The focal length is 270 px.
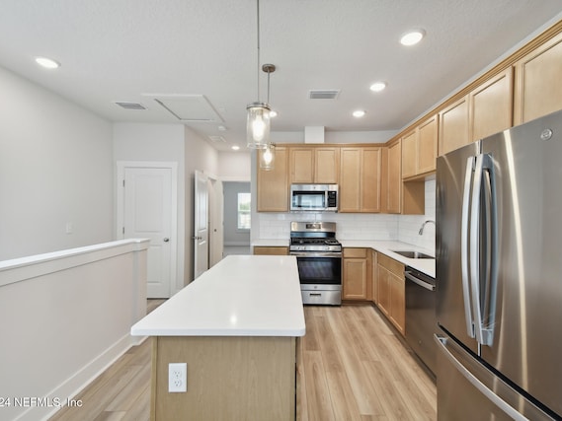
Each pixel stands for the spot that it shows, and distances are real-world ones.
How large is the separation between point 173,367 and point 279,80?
256 centimetres

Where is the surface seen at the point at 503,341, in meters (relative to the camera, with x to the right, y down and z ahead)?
(0.91, 0.54, 1.08)

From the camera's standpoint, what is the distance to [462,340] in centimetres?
135

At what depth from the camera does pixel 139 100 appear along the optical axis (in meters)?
3.34

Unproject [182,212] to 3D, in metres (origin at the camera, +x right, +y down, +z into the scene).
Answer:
(-1.55, 0.03, 4.33)

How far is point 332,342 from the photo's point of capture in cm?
283

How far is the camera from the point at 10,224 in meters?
2.69

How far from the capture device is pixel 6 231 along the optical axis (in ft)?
8.71

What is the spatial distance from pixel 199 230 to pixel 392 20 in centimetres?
390

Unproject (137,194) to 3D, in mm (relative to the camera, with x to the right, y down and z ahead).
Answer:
(-2214, -246, 4281)

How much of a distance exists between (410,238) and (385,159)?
123 cm

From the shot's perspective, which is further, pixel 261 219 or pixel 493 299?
pixel 261 219

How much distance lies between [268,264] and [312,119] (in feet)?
8.11

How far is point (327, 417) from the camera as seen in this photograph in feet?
5.95

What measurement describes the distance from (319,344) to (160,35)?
3.10 meters

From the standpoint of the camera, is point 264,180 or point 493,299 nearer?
point 493,299

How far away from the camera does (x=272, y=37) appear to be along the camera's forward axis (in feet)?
6.77

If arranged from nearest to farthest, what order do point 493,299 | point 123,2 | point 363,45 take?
point 493,299 → point 123,2 → point 363,45

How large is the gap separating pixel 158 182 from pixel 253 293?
3398mm

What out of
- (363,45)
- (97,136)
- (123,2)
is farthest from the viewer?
(97,136)

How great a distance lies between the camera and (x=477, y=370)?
1.23m

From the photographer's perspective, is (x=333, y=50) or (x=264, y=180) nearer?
(x=333, y=50)

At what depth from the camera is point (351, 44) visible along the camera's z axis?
2118 millimetres
